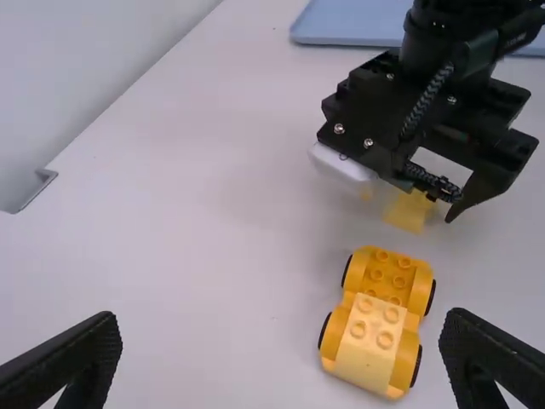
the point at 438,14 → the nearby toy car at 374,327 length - 17.6 cm
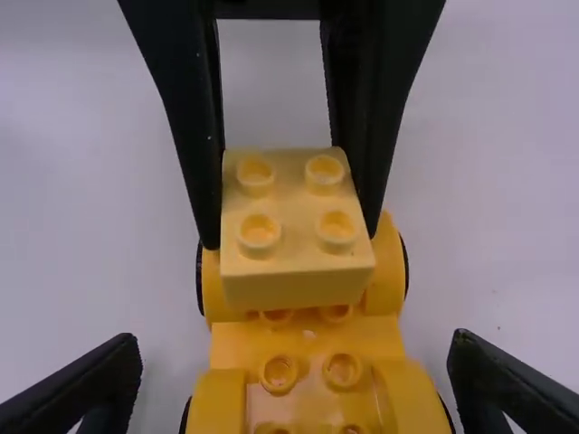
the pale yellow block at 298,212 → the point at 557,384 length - 5.9 cm
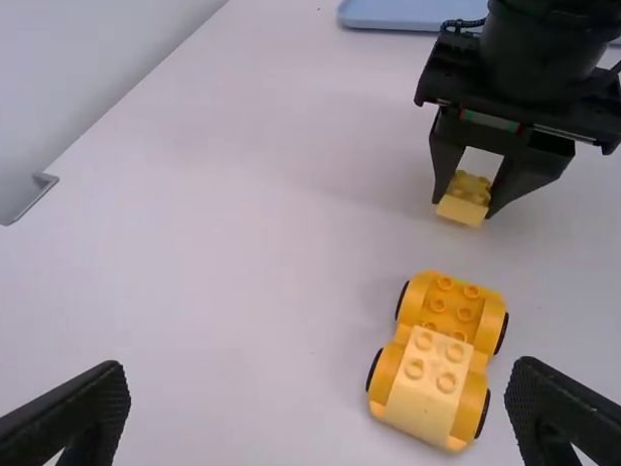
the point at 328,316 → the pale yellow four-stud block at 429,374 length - 8.6 cm
